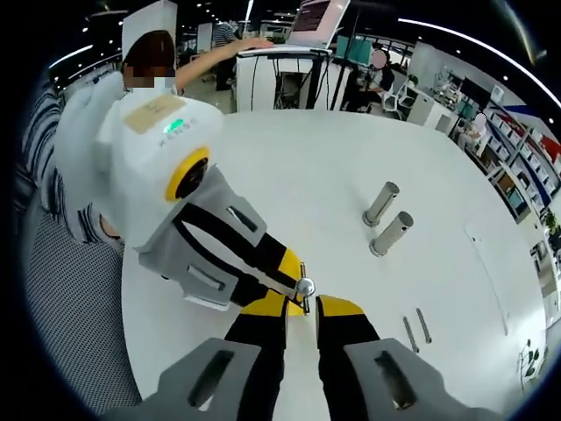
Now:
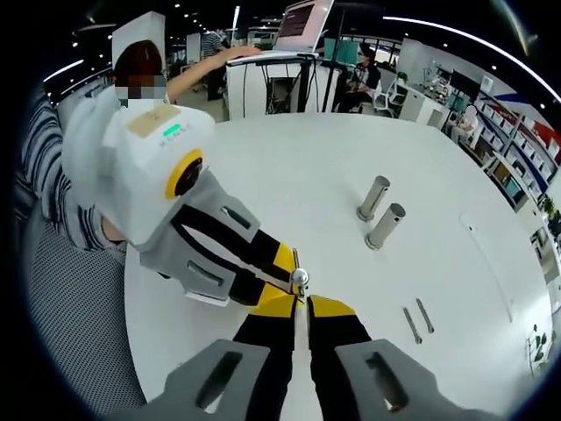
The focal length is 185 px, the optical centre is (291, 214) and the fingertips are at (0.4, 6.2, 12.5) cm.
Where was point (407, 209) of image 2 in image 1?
[414, 218]
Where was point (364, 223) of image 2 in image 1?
[369, 228]
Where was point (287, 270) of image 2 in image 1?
[293, 277]
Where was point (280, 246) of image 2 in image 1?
[286, 251]
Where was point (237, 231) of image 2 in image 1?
[242, 233]
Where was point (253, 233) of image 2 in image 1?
[259, 237]
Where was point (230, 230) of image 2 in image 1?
[235, 232]
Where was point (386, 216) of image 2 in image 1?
[393, 224]
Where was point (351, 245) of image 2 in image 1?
[355, 251]
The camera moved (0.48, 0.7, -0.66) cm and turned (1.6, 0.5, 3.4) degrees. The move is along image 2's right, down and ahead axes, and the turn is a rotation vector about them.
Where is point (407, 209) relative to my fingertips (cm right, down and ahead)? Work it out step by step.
Same point in image 1: (414, 218)
Lens distortion: too large to triangulate
Depth by eye ≈ 26.3 cm
Right of the camera ≈ 19.1 cm
Down from the camera ≈ -0.9 cm
Offset = (right, down, depth) - fingertips = (19.1, -0.9, 26.3) - (0.4, 6.2, 12.5) = (18.7, -7.1, 13.8) cm
Between the fingers? no
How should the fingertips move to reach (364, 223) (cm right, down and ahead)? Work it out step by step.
Same point in image 1: (369, 228)
Lens distortion: small
Corrected for the turn = (369, 228) rotated by (-1.6, -0.5, -3.4) degrees = (368, 229)
Parallax in y = 229 - 223 = 6 px, too small to triangulate
Depth by eye ≈ 23.8 cm
Right of the camera ≈ 9.9 cm
Down from the camera ≈ 1.2 cm
Offset = (right, down, depth) - fingertips = (9.9, 1.2, 23.8) - (0.4, 6.2, 12.5) = (9.5, -5.0, 11.3) cm
Between the fingers? no
